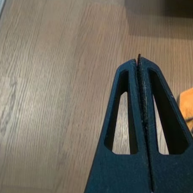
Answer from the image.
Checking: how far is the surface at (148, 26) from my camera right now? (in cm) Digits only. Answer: 85.8
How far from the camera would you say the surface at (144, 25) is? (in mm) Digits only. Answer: 861
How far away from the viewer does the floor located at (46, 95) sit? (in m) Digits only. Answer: 0.781
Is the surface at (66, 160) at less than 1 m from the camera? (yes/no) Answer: Yes.
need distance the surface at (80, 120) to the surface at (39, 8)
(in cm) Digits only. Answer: 41.2
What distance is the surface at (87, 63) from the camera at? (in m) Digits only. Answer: 0.815
